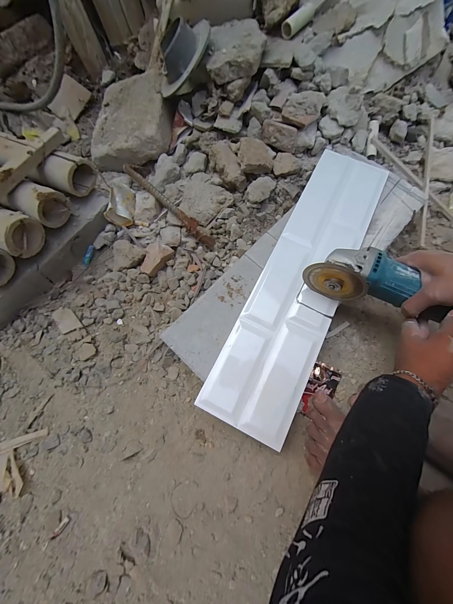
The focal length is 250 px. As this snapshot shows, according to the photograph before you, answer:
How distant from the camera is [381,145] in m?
0.597

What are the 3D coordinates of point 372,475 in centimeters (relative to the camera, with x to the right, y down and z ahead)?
(12.4, 14.7, 20.8)

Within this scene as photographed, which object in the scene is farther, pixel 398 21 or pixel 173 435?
pixel 398 21

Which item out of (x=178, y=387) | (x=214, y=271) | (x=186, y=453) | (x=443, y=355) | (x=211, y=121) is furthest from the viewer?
(x=211, y=121)

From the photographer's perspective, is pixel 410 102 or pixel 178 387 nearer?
pixel 178 387

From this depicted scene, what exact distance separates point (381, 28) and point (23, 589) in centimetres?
124.8

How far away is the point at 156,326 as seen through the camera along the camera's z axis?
527 millimetres

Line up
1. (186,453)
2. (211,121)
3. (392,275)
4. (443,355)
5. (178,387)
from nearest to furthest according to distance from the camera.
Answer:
1. (443,355)
2. (392,275)
3. (186,453)
4. (178,387)
5. (211,121)

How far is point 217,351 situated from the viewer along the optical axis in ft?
1.402

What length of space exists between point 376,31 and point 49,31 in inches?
35.94

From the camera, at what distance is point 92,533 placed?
373 mm

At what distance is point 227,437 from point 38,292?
1.692 feet

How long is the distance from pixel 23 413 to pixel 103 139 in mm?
640

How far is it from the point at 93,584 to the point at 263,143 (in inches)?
33.59

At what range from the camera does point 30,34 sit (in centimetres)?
72.9

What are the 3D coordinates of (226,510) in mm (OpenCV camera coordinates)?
(0, 333, 395)

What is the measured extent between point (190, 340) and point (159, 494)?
0.823ft

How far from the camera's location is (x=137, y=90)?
0.638 metres

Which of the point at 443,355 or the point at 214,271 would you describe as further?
the point at 214,271

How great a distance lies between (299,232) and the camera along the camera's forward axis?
0.492m

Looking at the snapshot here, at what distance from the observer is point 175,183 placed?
0.606m

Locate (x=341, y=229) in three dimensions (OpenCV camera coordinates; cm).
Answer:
(23.3, -14.8, 49.9)

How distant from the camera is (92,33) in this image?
0.718 meters
